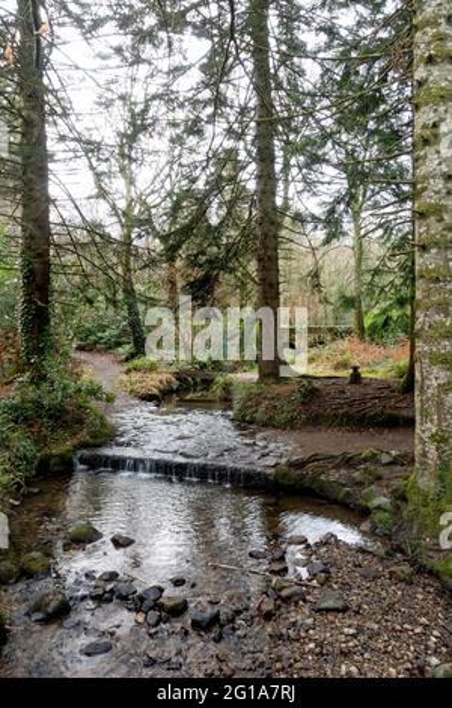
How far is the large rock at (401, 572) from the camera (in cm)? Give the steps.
Endpoints: (388, 573), (413, 573)
Physical size ≈ 19.9 cm
Size in pixels = 413 − 388 = 25 px
Focal length ≈ 470 px
Distance = focal length × physical size ÷ size in pixels = 470 × 19.9 ÷ 25 = 374.1 cm
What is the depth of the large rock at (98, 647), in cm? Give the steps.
Endpoints: (80, 651), (112, 643)
Physical size ≈ 22.1 cm
Size in pixels = √((112 − 80)² + (651 − 643)²) = 33 px
Distance = focal length × physical size ÷ size in pixels = 470 × 22.1 ÷ 33 = 314.8 cm
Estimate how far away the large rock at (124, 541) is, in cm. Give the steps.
Endpoints: (111, 542), (134, 539)
Physical size ≈ 23.2 cm
Size in pixels = √((134 − 111)² + (542 − 539)²) = 23 px
Distance = focal length × physical size ÷ size in pixels = 470 × 23.2 ÷ 23 = 474.1 cm
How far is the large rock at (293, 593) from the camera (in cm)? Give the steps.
Endpoints: (278, 595), (304, 592)
Physical size ≈ 20.2 cm
Size in pixels = √((304 − 278)² + (595 − 592)²) = 26 px
Distance = focal length × physical size ÷ size in pixels = 470 × 20.2 ÷ 26 = 365.2 cm
